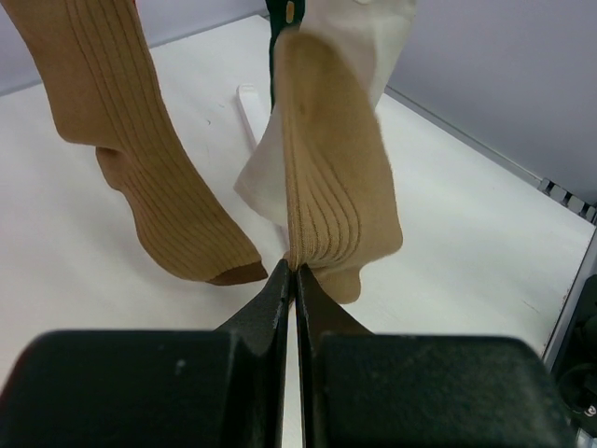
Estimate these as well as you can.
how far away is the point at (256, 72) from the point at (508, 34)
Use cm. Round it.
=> 40 cm.
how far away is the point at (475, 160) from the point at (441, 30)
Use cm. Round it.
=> 24 cm.
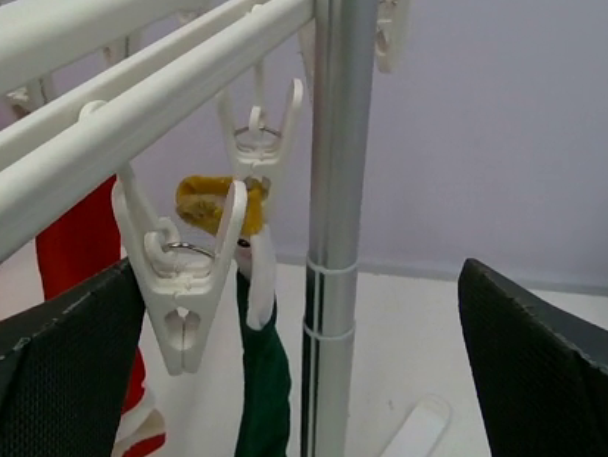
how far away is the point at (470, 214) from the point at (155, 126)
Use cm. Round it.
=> 57 cm.
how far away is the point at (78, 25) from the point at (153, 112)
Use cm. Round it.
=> 6 cm.
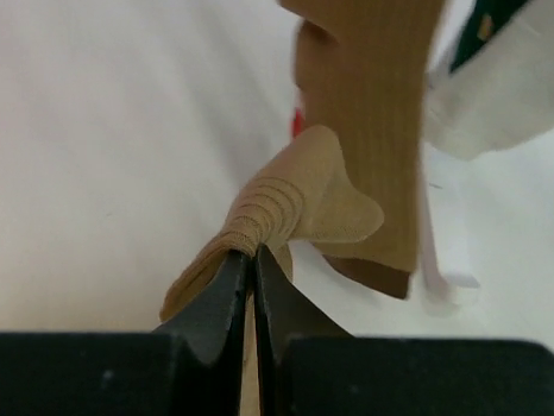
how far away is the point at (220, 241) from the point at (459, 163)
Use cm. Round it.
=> 34 cm.
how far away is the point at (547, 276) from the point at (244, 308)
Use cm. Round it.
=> 37 cm.
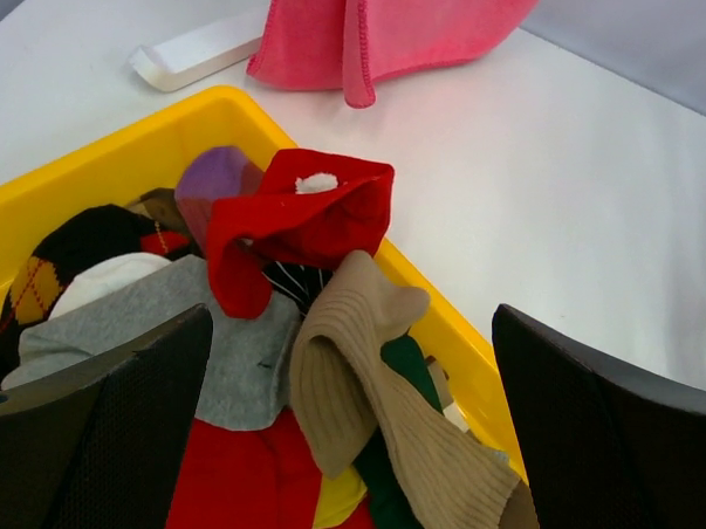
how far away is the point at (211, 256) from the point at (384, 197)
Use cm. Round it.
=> 9 cm.
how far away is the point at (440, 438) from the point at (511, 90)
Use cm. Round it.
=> 37 cm.
